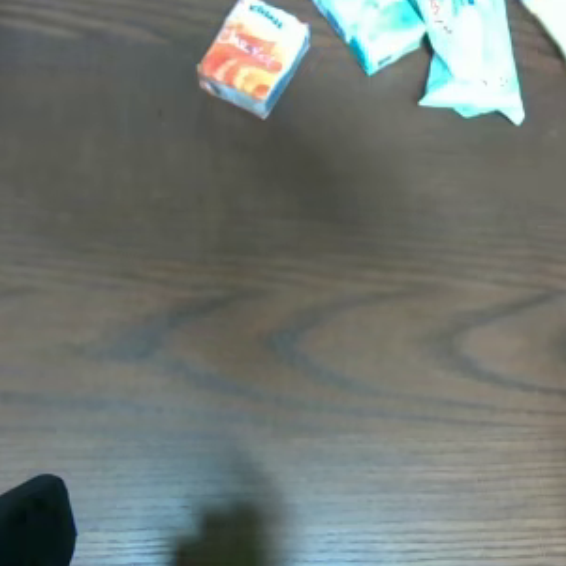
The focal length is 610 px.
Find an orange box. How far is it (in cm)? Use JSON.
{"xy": [258, 47], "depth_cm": 41.8}
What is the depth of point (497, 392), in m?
0.428
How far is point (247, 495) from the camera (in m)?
0.384
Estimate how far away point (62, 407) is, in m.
0.375
